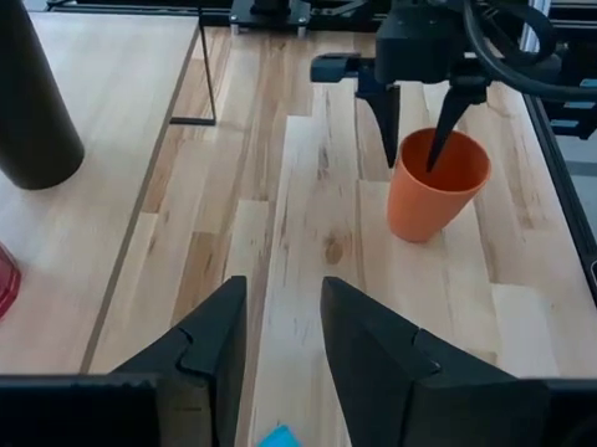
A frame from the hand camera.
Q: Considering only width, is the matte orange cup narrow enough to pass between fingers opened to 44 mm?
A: no
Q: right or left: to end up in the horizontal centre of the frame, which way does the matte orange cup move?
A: left
